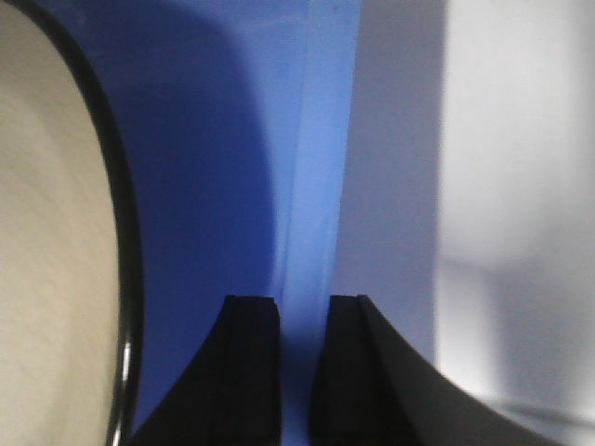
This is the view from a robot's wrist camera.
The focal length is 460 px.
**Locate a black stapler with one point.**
not in the image

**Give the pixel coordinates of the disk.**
(46, 233)

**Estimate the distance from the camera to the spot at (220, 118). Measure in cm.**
18.6 centimeters

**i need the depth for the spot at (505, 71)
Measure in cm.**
16.2 centimeters

